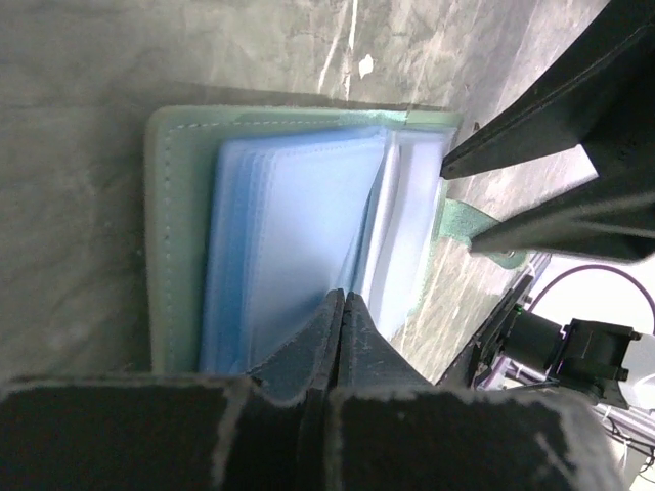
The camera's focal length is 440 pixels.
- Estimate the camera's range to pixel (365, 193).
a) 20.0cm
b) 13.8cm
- b) 13.8cm
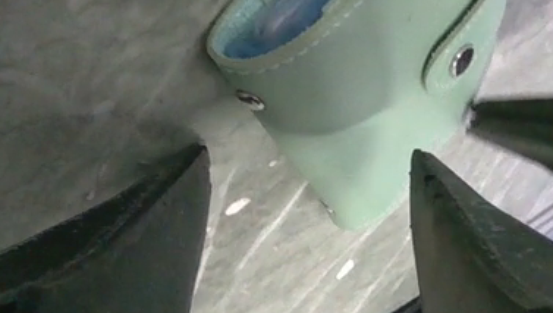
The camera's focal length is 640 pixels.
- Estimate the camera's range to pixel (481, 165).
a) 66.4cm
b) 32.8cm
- b) 32.8cm
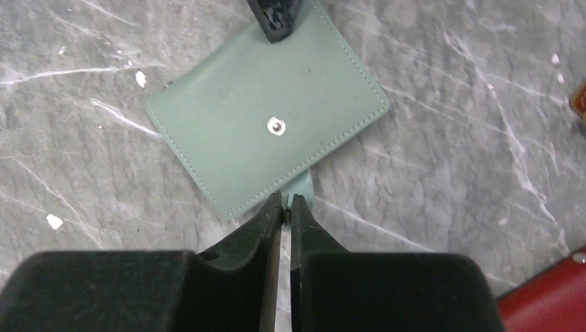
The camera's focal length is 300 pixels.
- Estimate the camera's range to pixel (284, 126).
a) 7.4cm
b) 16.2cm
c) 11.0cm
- b) 16.2cm
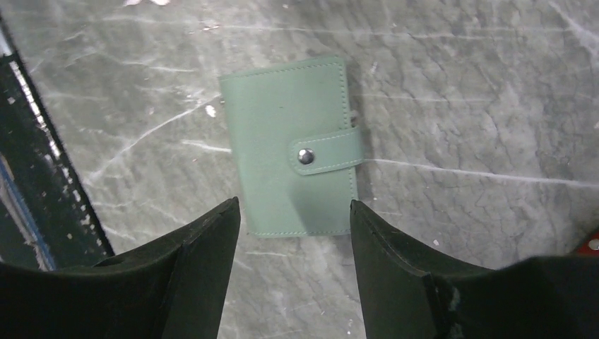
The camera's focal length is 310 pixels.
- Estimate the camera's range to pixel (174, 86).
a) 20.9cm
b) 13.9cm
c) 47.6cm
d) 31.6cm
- a) 20.9cm
